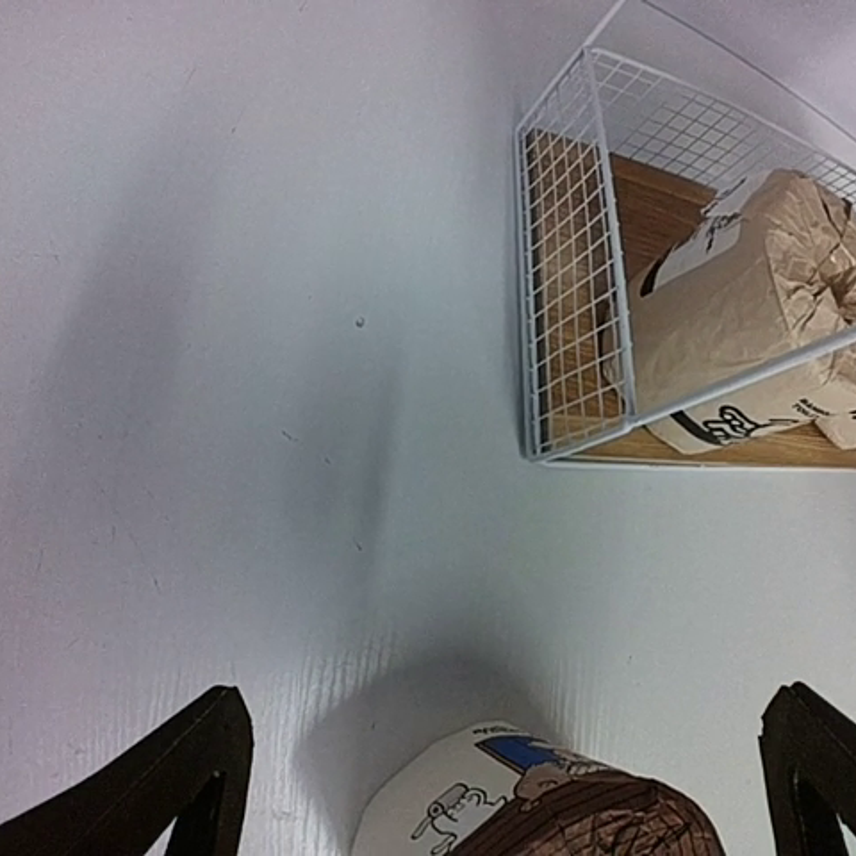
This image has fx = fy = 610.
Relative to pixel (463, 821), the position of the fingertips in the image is higher.
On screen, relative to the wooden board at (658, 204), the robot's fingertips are lower.
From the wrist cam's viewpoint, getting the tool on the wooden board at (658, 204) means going up.
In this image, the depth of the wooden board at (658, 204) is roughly 0.355 m.
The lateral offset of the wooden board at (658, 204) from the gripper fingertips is 0.093 m right.
